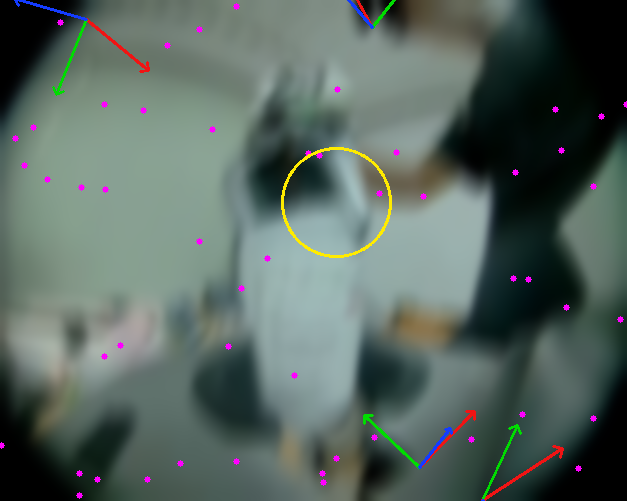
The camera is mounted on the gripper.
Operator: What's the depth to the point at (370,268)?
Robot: 1464 mm
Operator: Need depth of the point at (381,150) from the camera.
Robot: 1424 mm
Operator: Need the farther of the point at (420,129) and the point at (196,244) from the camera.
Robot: the point at (420,129)
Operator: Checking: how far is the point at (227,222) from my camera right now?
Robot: 1094 mm
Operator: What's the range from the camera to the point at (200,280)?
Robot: 973 mm
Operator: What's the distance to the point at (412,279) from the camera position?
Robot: 1186 mm
